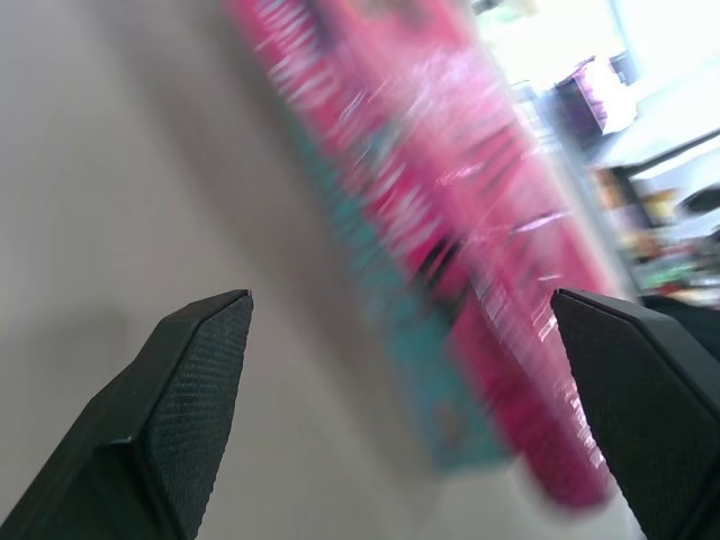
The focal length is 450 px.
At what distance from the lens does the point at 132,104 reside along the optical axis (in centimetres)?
13.7

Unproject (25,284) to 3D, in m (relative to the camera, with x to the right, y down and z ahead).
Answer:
(-0.073, 0.002, 0.096)

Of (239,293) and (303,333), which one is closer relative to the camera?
(239,293)

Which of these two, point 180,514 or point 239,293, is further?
point 239,293

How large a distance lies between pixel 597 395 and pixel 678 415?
0.021m

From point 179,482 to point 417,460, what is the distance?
0.117m

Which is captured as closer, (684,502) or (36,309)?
(684,502)

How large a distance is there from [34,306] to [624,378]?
0.118m

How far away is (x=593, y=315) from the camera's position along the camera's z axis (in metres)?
0.086

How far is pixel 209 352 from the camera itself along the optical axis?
0.077 meters

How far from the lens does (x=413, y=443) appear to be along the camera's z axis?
0.166 meters

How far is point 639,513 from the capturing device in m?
0.070

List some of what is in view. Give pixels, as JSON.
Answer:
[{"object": "pink book", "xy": [473, 215]}]

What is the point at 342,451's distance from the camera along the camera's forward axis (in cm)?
13.6

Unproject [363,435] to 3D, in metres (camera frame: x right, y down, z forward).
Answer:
(0.001, 0.054, 0.147)

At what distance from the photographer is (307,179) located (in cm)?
17.3

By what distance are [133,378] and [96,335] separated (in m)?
0.047

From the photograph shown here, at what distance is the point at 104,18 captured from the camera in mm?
142
